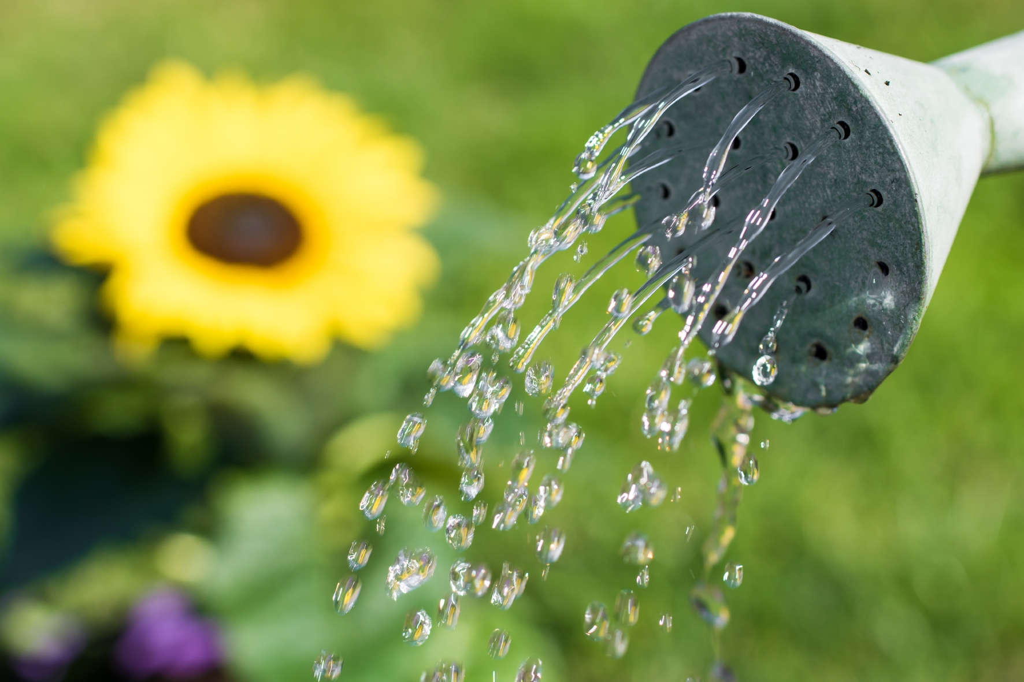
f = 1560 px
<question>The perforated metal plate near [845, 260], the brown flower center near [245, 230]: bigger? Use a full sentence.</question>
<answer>Physically, out of the brown flower center near [245, 230] and the perforated metal plate near [845, 260], the larger is the perforated metal plate.</answer>
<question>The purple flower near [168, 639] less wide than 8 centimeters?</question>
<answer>yes</answer>
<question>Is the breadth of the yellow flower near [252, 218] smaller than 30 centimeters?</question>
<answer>yes</answer>
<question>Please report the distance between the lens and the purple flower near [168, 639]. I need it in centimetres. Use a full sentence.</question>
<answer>The purple flower near [168, 639] appears at a camera distance of 60.5 centimeters.</answer>
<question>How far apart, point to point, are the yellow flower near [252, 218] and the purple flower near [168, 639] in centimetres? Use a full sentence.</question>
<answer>As the crow flies, the yellow flower near [252, 218] to the purple flower near [168, 639] is 16.7 centimeters.</answer>
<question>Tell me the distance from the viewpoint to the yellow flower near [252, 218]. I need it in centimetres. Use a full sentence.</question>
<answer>The distance between the camera and the yellow flower near [252, 218] comes out to 60.7 centimeters.</answer>
